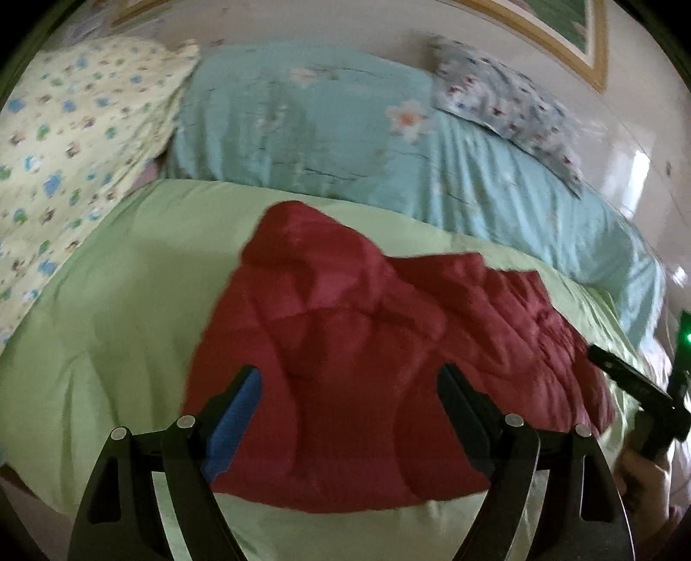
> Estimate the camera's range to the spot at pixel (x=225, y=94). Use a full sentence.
The camera sees the spot at pixel (x=225, y=94) at a depth of 0.474 m.
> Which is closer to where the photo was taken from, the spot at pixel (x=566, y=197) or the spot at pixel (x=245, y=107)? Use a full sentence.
Between the spot at pixel (x=566, y=197) and the spot at pixel (x=245, y=107), the one that comes first in depth is the spot at pixel (x=245, y=107).
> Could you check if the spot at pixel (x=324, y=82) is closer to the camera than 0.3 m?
No
